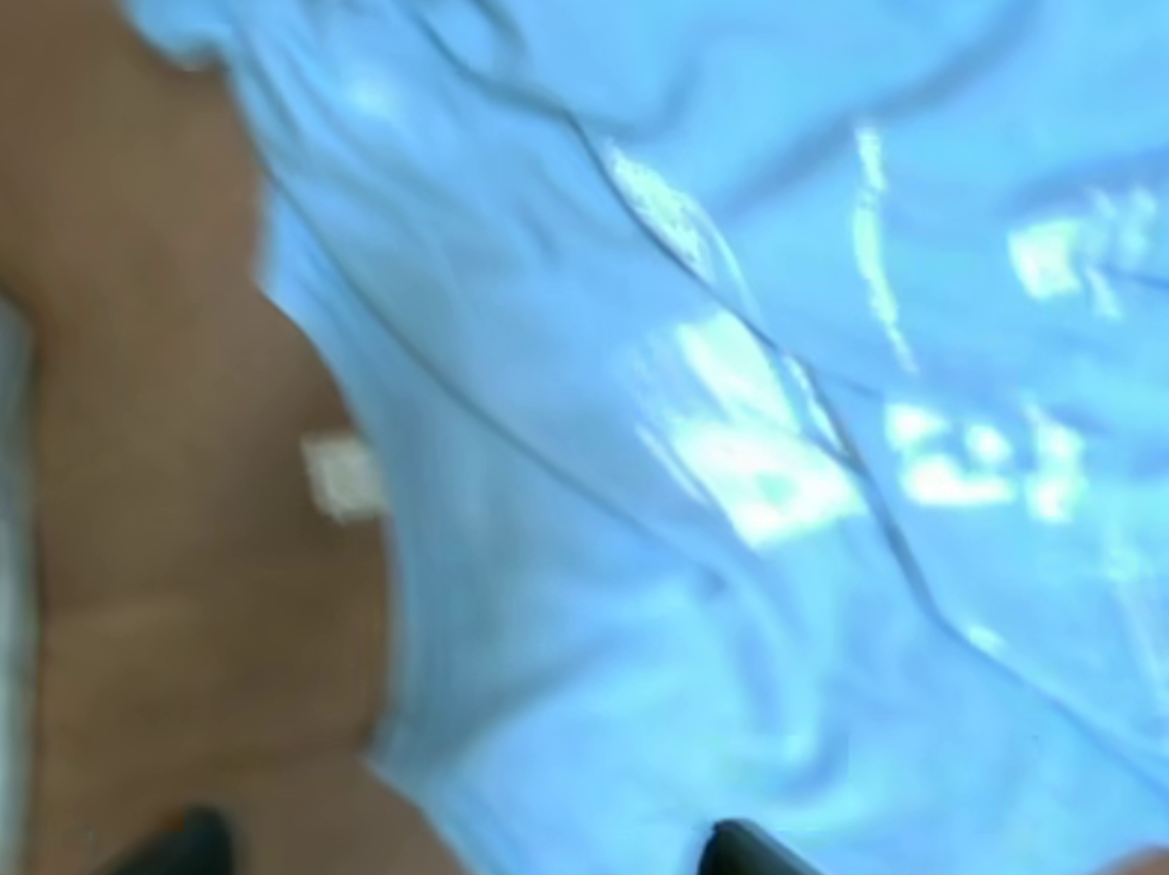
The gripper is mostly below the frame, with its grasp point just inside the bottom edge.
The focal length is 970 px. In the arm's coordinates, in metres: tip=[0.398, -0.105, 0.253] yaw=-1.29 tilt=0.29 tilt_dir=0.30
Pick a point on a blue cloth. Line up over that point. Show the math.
Blue cloth: pixel (847, 298)
Spot straight below the gripper: (474, 488)
Error right in the picture: about 0.130 m
Error up in the picture: about 0.070 m
Picture right, in the arm's axes = (cos(yaw), sin(yaw)) = (cos(-1.29), sin(-1.29)) = (0.277, -0.961)
Picture up, in the arm's axes = (-sin(yaw), cos(yaw)) = (0.961, 0.277)
Move = error right * picture right + error up * picture up = 0.130 * (0.277, -0.961) + 0.070 * (0.961, 0.277) = (0.103, -0.106) m
Target = tip + move = (0.398, -0.105) + (0.103, -0.106) = (0.501, -0.211) m
Distance to move = sqrt(0.103^2 + (-0.106)^2) = 0.148 m
Lined up to begin with (within 0.02 m)? 0.148 >= 0.02, so no
